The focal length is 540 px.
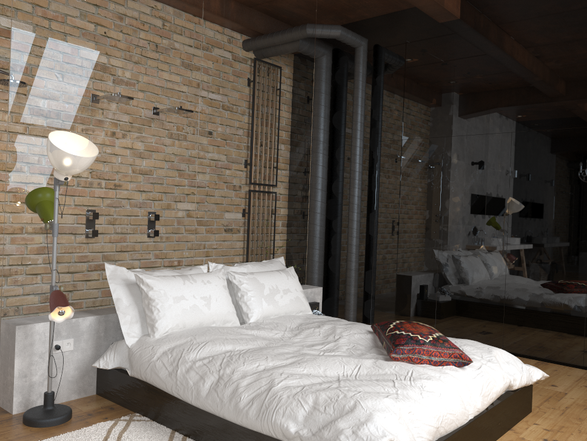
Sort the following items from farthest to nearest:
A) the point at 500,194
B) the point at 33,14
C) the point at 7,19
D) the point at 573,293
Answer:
the point at 500,194
the point at 573,293
the point at 7,19
the point at 33,14

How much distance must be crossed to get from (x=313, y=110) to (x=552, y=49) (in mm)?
2455

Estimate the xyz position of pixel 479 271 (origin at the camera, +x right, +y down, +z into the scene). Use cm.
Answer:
(175, 48, 507)

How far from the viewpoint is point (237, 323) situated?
12.2ft

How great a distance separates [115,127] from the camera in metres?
3.64

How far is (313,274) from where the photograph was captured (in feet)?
19.8

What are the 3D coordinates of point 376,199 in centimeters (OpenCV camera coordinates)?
(90, -23, 581)

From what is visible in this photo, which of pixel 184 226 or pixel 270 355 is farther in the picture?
pixel 184 226

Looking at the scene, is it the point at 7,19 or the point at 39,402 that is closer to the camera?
the point at 39,402

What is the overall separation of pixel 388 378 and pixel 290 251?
2.52m

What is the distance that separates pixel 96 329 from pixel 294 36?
3.16 meters

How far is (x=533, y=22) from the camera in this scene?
15.7 feet

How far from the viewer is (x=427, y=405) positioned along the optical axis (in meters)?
2.43

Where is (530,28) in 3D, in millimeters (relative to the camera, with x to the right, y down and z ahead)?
(2115, -1709, 4807)

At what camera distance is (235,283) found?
3904 mm

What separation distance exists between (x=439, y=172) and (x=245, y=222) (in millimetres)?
2056

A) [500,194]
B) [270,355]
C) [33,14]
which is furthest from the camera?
[500,194]

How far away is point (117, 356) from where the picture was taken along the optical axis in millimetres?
3222

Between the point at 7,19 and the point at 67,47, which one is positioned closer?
the point at 67,47

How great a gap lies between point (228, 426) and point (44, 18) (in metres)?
2.60

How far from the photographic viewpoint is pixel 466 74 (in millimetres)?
5183

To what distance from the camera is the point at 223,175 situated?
14.4 ft

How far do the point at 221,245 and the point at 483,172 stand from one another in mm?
2550
